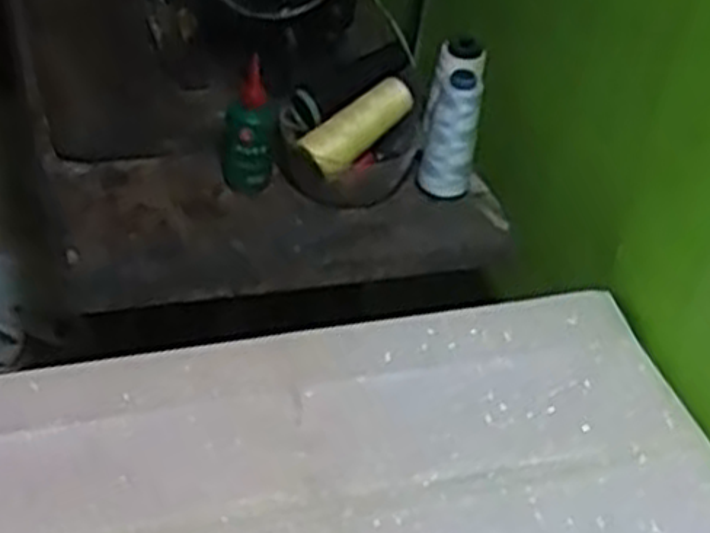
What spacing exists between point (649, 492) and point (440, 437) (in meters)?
0.15

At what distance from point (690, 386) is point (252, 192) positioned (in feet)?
1.32

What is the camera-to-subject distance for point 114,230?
934 mm

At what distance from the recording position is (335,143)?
0.97 m

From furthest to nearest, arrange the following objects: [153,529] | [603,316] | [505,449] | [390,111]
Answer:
[390,111], [603,316], [505,449], [153,529]

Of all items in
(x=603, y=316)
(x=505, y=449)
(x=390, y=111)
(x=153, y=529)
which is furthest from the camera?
(x=390, y=111)

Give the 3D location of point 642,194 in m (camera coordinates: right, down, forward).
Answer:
(0.233, -0.058, 0.908)

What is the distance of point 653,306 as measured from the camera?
88.0cm

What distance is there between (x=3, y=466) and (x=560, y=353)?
41.3 cm

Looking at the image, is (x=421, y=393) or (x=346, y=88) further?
(x=346, y=88)

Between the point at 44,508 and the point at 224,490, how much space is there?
0.11m

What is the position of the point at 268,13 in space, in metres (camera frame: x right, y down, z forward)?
(-0.080, -0.231, 1.031)

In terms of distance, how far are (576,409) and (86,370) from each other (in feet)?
1.16

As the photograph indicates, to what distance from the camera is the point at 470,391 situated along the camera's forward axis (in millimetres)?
802

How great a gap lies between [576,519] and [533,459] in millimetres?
53

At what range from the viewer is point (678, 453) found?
2.622 ft

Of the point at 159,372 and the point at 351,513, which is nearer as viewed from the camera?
the point at 351,513

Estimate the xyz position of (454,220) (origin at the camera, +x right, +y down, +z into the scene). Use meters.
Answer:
(0.087, -0.040, 0.974)

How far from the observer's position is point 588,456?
0.78 metres

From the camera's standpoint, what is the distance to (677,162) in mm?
856

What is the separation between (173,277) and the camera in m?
0.90

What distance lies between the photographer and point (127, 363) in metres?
0.79

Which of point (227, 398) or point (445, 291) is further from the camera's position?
point (445, 291)
